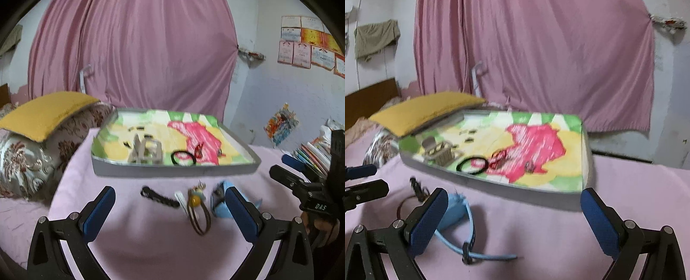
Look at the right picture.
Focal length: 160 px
Let me know the depth of the blue watch located at x=456, y=214. Give it in m.
=> 0.165 meters
Which is the far one, the point at x=521, y=25 or the tray located at x=512, y=187?
=> the point at x=521, y=25
Depth estimate for the point at x=510, y=12, please. Give it in m.
=> 1.042 meters
